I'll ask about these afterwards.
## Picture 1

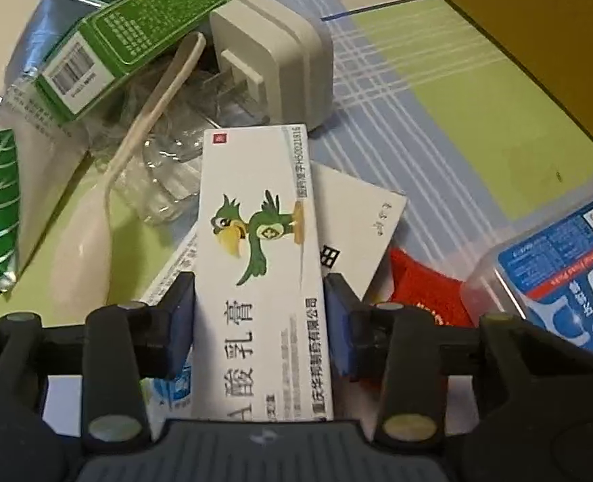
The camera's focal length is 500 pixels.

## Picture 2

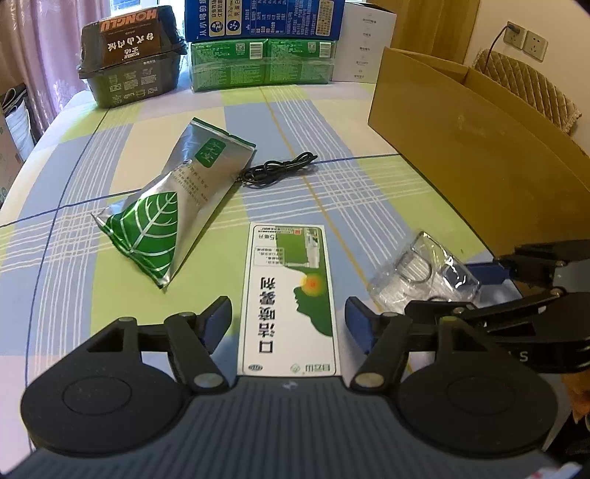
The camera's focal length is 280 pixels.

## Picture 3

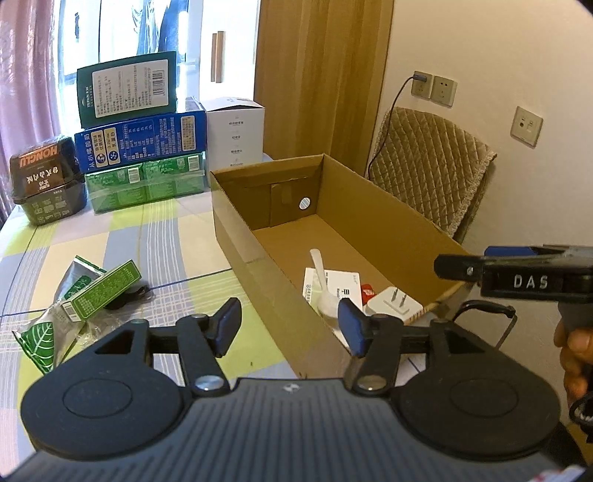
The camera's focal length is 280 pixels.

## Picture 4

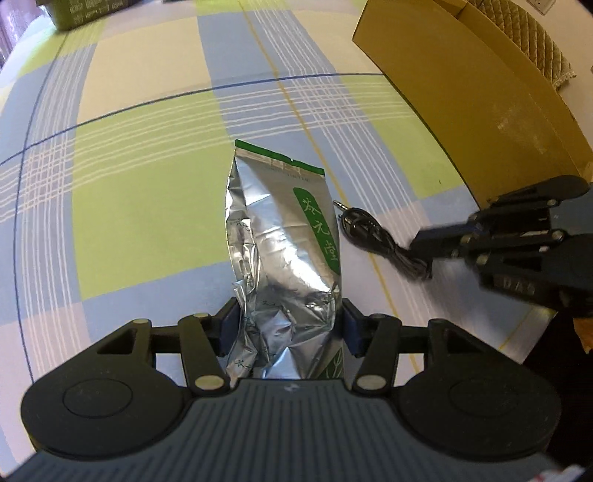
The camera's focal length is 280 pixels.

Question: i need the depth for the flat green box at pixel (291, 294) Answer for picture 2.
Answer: Roughly 139 mm.

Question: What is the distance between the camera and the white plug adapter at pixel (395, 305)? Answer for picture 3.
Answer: Roughly 298 mm.

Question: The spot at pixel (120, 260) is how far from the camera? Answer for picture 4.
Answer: Roughly 171 mm.

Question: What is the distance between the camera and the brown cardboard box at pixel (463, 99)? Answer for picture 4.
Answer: Roughly 219 mm.

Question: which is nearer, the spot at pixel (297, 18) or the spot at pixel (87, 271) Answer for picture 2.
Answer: The spot at pixel (87, 271).

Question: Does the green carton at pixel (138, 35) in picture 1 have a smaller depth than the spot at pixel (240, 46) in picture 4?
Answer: Yes.

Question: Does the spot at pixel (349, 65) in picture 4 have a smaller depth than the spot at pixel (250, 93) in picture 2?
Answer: Yes.

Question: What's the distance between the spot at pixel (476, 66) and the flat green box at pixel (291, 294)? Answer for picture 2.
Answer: Roughly 1015 mm.

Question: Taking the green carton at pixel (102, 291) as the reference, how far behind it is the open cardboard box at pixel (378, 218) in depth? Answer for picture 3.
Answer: Roughly 128 mm.

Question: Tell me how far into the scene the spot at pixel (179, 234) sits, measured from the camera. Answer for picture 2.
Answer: Roughly 205 mm.

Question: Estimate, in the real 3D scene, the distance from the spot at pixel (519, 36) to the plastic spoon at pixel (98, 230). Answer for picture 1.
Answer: Roughly 255 mm.

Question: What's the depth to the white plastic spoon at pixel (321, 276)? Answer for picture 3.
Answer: Roughly 344 mm.

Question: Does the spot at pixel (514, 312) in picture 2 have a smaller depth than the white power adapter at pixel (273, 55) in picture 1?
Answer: Yes.

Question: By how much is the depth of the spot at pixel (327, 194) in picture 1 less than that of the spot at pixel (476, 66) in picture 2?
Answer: 441 mm.

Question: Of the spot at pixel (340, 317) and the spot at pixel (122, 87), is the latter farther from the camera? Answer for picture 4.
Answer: Yes.

